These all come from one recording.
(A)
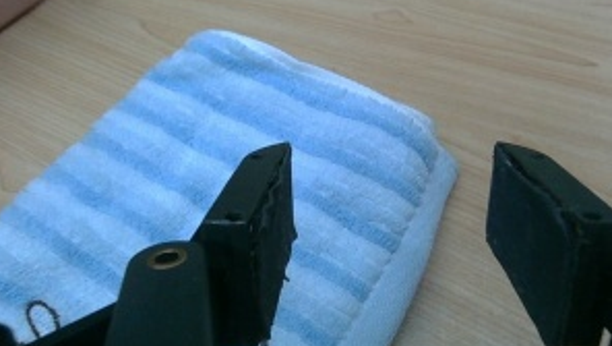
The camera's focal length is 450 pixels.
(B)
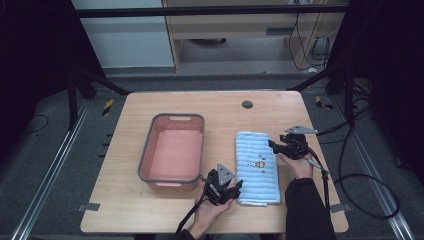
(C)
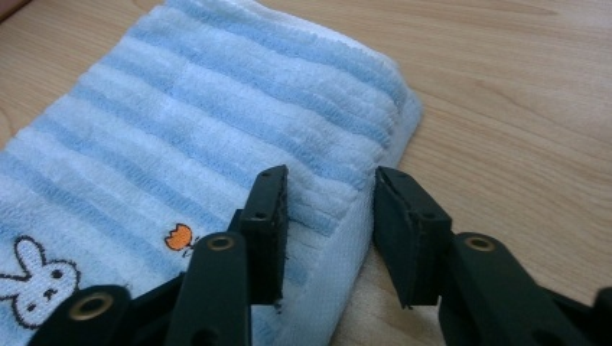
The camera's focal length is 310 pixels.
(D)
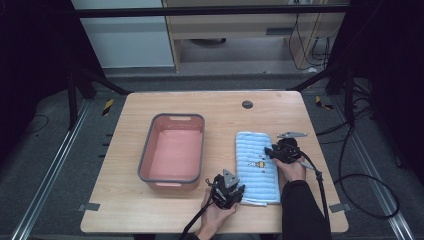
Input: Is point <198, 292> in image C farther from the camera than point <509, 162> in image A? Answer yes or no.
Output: no
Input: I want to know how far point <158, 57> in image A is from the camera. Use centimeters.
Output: 23.8 cm
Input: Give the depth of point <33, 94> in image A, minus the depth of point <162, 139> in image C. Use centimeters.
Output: 12.1 cm
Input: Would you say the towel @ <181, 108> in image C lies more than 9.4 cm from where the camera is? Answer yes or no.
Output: yes
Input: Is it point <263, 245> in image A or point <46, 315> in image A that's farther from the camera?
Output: point <46, 315> in image A
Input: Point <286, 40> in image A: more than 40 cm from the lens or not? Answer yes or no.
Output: no
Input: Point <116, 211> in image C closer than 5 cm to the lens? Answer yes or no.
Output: no
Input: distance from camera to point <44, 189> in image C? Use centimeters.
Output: 10.4 cm
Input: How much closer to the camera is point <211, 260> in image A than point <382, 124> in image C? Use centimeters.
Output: 3.2 cm
